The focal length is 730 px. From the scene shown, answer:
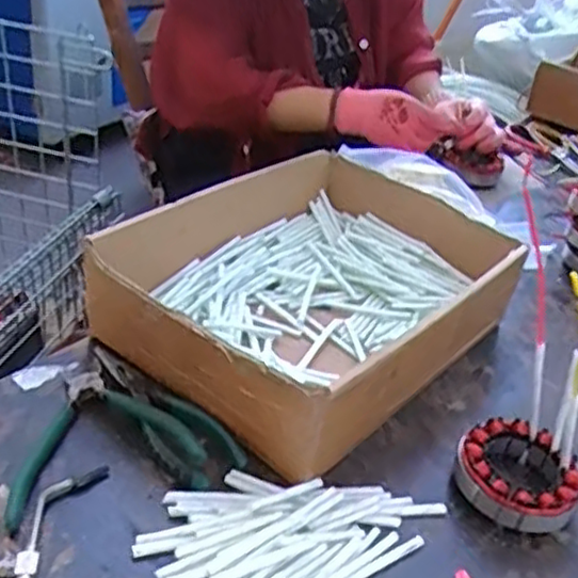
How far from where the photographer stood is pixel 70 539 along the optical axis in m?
0.449

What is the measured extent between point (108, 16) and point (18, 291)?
481 mm

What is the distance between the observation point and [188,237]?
0.639m

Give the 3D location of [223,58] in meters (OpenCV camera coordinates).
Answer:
(-0.094, -0.333, 1.053)

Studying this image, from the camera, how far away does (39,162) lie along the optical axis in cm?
126.9

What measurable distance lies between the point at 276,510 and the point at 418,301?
0.271 metres

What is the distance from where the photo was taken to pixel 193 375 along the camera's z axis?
0.532m

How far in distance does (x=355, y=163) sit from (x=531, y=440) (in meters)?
0.352

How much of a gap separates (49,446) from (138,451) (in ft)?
0.199

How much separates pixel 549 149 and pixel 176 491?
32.32 inches

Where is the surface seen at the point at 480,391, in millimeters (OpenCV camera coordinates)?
(161, 87, 609)

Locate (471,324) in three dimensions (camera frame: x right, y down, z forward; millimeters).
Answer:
(152, 30, 603)

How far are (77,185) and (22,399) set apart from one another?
86.1cm

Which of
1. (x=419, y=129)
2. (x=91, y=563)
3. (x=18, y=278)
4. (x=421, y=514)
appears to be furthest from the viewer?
(x=18, y=278)

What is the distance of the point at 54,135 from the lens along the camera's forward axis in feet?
4.145

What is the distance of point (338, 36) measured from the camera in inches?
42.52

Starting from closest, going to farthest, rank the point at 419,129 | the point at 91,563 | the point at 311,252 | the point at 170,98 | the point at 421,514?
1. the point at 91,563
2. the point at 421,514
3. the point at 311,252
4. the point at 419,129
5. the point at 170,98

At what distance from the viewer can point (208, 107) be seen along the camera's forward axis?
3.683 ft

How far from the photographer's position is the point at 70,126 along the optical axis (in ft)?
4.069

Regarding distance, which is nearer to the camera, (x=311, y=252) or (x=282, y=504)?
(x=282, y=504)

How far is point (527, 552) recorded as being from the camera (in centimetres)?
47.8

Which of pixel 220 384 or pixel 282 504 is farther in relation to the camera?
pixel 220 384

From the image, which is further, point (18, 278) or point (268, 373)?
point (18, 278)
